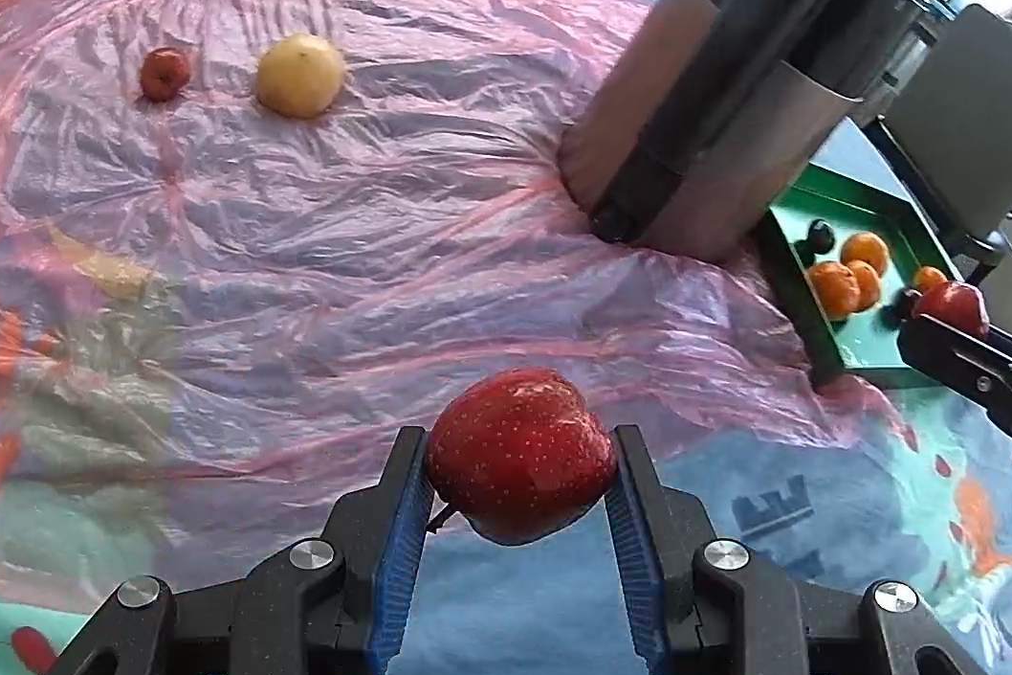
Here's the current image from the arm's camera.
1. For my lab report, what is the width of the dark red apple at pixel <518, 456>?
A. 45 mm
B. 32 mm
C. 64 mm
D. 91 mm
B
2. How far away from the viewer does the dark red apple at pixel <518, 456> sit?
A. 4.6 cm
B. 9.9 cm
B
